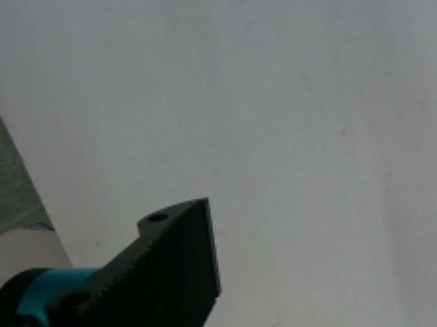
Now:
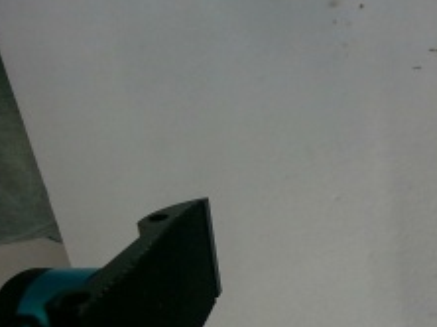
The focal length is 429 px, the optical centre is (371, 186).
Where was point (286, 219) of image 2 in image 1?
[288, 161]
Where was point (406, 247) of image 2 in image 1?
[426, 179]
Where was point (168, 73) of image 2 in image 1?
[136, 6]
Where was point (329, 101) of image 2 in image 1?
[321, 18]
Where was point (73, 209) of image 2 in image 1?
[52, 175]
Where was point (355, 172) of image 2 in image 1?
[359, 98]
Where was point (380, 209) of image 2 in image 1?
[392, 138]
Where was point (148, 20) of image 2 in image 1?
out of view
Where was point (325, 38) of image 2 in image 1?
out of view
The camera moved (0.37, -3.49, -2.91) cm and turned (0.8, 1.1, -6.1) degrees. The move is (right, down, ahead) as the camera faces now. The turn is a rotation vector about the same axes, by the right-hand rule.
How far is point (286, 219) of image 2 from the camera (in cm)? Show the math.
In image 1: (288, 161)
Lens distortion: small
Corrected for the turn = (288, 161) rotated by (-0.8, -1.1, 6.1) degrees = (282, 158)
Shift in y = 158 − 219 = -61 px
Pixels from centre = 158 − 186 = -28 px
Depth = (focal length × move down − pixels from centre × move ahead) ÷ shift = (429 × (-3.49) − (-28) × (-2.91)) ÷ (-61) = (-1497.21 − 81.48) ÷ (-61) = -1578.69 ÷ (-61) = 25.9 cm
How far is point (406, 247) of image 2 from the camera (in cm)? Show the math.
In image 1: (426, 179)
Lens distortion: small
Corrected for the turn = (426, 179) rotated by (-0.8, -1.1, 6.1) degrees = (418, 190)
Shift in y = 190 − 247 = -57 px
Pixels from centre = 190 − 186 = 4 px
Depth = (focal length × move down − pixels from centre × move ahead) ÷ shift = (429 × (-3.49) − 4 × (-2.91)) ÷ (-57) = (-1497.21 − (-11.64)) ÷ (-57) = -1485.57 ÷ (-57) = 26.1 cm
